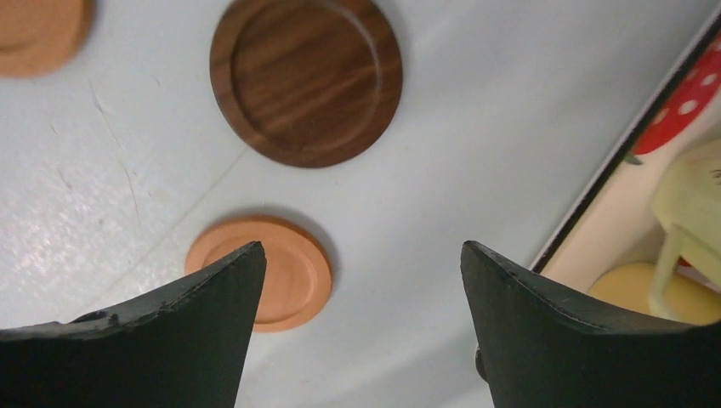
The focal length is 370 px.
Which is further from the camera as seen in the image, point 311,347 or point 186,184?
point 311,347

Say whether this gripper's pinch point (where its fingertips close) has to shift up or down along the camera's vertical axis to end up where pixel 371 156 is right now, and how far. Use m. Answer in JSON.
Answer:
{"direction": "up", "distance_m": 0.043}

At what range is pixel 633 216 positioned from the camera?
0.225 metres

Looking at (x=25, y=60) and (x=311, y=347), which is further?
(x=311, y=347)

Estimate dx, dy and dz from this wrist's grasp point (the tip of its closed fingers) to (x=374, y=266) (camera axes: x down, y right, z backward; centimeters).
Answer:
(2.2, 0.8, -8.5)

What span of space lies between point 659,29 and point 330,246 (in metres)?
0.204

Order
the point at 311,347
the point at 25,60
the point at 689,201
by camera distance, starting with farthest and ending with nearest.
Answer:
the point at 311,347 > the point at 689,201 > the point at 25,60

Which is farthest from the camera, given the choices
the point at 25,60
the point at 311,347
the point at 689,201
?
the point at 311,347

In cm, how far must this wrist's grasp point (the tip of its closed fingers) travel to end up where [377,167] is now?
6.5

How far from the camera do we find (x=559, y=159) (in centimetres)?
20.5

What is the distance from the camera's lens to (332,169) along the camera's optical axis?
201mm

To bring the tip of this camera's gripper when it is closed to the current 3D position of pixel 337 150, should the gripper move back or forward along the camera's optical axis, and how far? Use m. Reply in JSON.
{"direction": "forward", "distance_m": 0.041}

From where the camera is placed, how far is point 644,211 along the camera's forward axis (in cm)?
22.4

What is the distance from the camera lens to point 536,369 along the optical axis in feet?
0.276

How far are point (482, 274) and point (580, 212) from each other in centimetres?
12.5

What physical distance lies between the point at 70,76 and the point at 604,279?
328 mm

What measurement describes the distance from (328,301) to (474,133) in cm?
14.2

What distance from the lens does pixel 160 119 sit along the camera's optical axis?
0.597 feet

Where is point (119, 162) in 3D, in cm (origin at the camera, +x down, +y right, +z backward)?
(-2.3, -12.9, -19.1)

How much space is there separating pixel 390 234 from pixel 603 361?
164 mm

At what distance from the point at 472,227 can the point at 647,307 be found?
10.8cm

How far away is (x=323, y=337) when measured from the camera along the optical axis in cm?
26.3

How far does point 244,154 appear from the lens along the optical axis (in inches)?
7.61

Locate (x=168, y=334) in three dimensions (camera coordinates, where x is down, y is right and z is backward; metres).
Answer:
(0.027, -0.041, -0.076)

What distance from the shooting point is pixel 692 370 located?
0.159 feet

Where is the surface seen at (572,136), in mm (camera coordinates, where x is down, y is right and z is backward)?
(-38, 115, -199)

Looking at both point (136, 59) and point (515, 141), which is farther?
point (515, 141)
